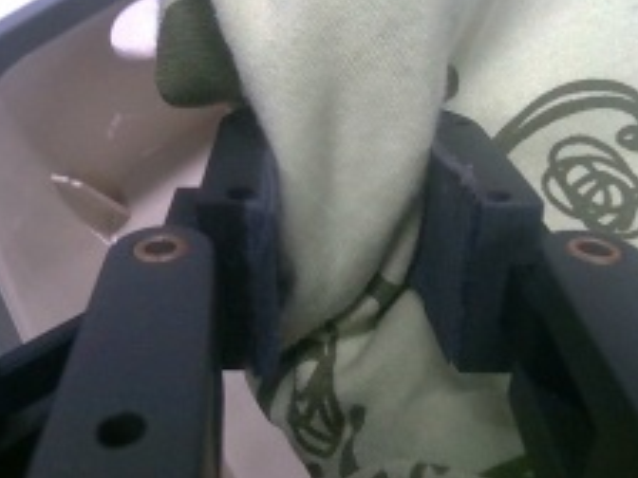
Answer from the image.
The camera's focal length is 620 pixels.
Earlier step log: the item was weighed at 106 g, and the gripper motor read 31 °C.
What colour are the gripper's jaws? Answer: They are a dark navy or black colour.
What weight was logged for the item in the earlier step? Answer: 106 g
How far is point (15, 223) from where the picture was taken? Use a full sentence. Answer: Measured from the camera, point (15, 223) is 167 mm away.
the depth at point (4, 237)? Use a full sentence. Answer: Point (4, 237) appears at a camera distance of 159 mm.
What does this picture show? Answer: A dark two-jawed gripper is pinching a pale patterned piece of fabric, with a light-coloured container behind it.
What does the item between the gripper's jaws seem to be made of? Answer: It seems to be made of soft woven or knitted fabric.
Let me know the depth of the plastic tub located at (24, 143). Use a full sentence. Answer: The plastic tub located at (24, 143) has a depth from the camera of 174 mm.
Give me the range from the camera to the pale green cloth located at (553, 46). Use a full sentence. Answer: The pale green cloth located at (553, 46) is at a depth of 111 mm.
